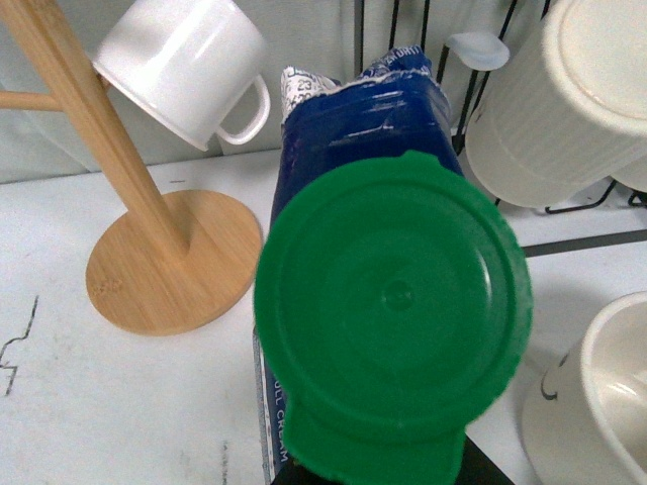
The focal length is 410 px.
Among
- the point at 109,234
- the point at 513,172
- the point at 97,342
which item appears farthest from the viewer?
the point at 109,234

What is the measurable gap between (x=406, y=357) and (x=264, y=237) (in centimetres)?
26.0

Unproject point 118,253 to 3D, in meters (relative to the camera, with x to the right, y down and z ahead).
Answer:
(-0.149, 0.003, 0.293)

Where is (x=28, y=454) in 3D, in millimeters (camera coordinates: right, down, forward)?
(-167, 116, 227)

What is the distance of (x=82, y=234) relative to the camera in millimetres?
327

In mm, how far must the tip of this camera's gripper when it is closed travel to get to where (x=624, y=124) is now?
136

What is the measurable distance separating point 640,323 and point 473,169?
0.117 meters

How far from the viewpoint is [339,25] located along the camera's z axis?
26.8cm

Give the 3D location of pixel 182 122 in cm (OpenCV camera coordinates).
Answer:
(-6.9, -6.2, 19.8)

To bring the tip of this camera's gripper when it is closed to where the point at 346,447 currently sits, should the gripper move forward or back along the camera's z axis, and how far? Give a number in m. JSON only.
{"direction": "back", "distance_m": 0.045}

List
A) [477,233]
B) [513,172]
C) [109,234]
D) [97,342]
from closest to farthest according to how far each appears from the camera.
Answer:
[477,233]
[513,172]
[97,342]
[109,234]

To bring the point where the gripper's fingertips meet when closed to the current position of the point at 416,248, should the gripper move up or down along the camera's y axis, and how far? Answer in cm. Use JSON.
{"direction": "up", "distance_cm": 2.1}

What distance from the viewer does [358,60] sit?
8.92 inches

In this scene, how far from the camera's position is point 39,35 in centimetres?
15.9

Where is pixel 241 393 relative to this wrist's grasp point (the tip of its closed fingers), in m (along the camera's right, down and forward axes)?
(-0.058, 0.065, 0.139)

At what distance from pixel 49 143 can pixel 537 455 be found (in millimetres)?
398

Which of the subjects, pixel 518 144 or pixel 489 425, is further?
pixel 489 425

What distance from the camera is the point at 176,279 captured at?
27.7cm

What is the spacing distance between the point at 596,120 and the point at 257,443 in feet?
0.734

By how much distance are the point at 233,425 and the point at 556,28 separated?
0.249 m

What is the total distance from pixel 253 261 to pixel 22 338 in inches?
6.47

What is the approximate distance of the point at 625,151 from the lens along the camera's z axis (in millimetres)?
168

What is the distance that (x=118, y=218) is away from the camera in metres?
0.313

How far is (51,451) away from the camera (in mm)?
227

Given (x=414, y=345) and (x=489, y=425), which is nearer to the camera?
(x=414, y=345)

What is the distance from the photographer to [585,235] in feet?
0.973

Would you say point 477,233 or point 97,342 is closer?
point 477,233
